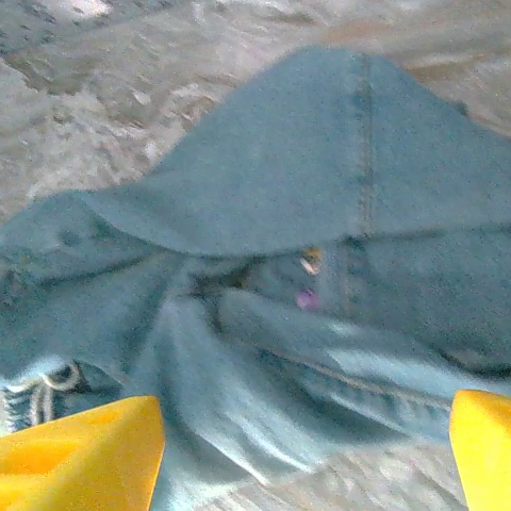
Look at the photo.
**If you kept only the pixel columns with index above width / 2, would the drawstring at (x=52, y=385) still be visible?**
no

**Were the photo reflected across its vertical midline, where would the drawstring end up, right or left?**
right

